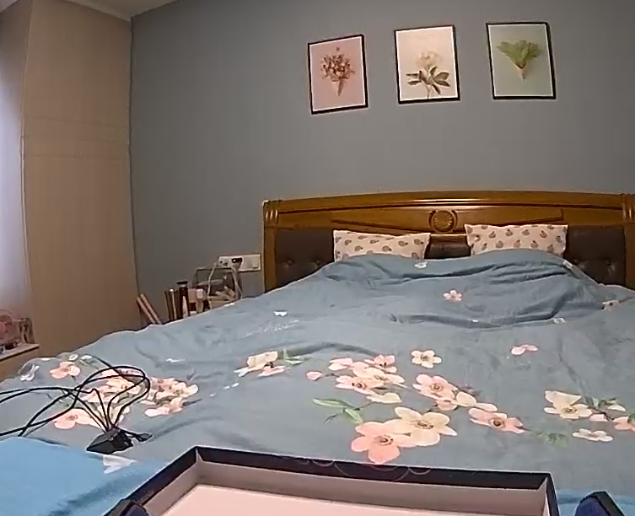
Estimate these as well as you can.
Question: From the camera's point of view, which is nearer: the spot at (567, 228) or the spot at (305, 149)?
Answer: spot at (567, 228)

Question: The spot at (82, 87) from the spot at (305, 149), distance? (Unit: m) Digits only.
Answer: 1.35

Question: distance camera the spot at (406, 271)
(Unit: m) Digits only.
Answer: 2.04

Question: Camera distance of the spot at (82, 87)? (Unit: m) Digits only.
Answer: 2.63

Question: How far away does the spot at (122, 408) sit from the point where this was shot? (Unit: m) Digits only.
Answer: 0.91

